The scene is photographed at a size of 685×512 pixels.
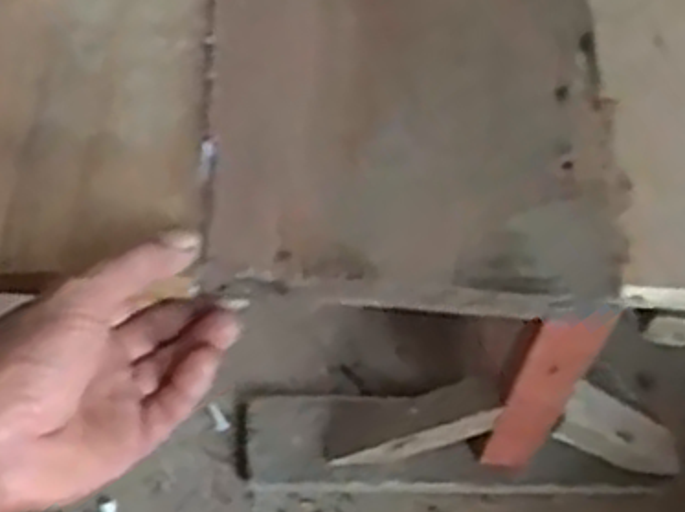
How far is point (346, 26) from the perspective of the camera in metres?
0.57

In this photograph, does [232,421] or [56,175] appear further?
[232,421]

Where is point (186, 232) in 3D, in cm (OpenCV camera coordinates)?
(-7.0, -1.1, 52.3)

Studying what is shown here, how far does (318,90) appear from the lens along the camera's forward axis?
55.5cm

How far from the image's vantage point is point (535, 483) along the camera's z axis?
139.9 cm

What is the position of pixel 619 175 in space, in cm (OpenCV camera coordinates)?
(13.1, -3.8, 54.7)

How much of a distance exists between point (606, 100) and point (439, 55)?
85 mm

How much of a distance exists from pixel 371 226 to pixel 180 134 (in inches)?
3.96

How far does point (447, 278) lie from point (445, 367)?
0.92 meters

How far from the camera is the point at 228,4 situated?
575mm

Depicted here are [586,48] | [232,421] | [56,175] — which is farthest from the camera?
[232,421]

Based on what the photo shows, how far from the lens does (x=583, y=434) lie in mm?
1278

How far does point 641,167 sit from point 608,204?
1.09 inches

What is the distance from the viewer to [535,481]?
1398 millimetres

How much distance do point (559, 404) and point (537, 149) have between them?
690mm

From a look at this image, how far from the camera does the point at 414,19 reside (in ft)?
1.90

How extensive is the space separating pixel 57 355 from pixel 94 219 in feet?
0.27

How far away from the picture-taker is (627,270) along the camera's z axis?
1.744 ft

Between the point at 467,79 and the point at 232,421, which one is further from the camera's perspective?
the point at 232,421

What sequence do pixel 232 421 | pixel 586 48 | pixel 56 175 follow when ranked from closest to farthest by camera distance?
pixel 56 175 < pixel 586 48 < pixel 232 421

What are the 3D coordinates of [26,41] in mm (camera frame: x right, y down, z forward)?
(-154, -105, 559)

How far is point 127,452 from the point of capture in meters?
0.51

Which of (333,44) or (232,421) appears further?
(232,421)
